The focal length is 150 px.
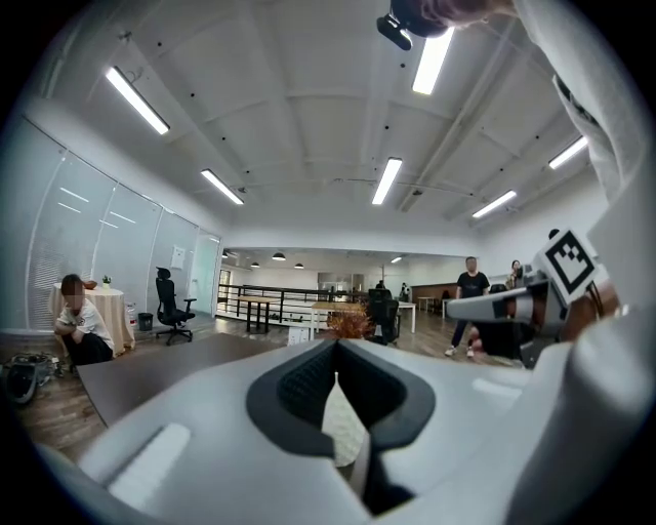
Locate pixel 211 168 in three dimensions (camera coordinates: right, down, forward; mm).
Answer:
(-2677, -2096, 2640)

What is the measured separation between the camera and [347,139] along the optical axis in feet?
7.794

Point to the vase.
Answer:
(343, 425)

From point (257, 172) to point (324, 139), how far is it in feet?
5.876

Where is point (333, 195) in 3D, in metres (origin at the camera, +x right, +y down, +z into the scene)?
(0.068, -1.793, 3.956)

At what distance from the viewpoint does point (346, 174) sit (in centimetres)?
323.8

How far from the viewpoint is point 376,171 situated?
2.958 metres

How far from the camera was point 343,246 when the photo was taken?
3.928m

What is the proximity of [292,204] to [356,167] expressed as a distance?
2.081m

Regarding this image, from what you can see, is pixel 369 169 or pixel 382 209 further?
pixel 382 209

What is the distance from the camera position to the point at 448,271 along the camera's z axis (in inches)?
194.26

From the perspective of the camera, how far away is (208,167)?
258.4cm

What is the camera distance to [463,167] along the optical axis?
2.221 m

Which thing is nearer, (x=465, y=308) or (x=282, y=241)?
(x=465, y=308)

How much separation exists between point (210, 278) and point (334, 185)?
162.42 inches

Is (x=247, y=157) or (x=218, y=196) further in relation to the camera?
(x=218, y=196)

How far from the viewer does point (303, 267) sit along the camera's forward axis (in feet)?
16.517

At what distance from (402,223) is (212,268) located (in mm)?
5413
